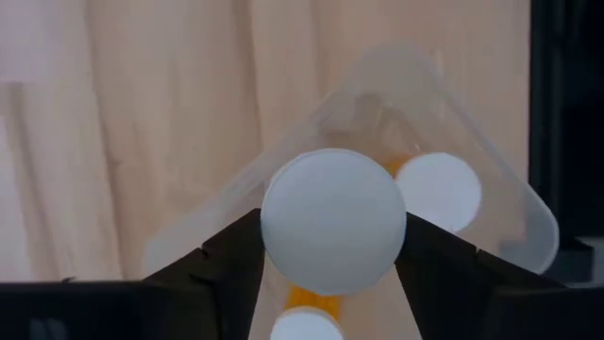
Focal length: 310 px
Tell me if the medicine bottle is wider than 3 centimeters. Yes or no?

yes

